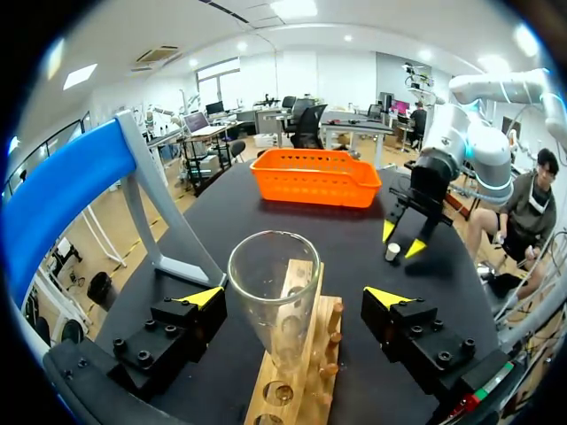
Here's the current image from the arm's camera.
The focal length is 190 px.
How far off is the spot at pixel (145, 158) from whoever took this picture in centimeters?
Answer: roughly 14.9 centimetres
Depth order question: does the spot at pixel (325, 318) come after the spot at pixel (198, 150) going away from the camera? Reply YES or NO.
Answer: NO
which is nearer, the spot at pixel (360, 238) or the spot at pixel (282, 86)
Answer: the spot at pixel (360, 238)
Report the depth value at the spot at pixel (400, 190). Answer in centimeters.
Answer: roughly 29.8 centimetres
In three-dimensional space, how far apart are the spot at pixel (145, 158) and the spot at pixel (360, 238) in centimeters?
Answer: roughly 35.8 centimetres
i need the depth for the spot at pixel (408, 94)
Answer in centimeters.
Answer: roughly 351.6 centimetres
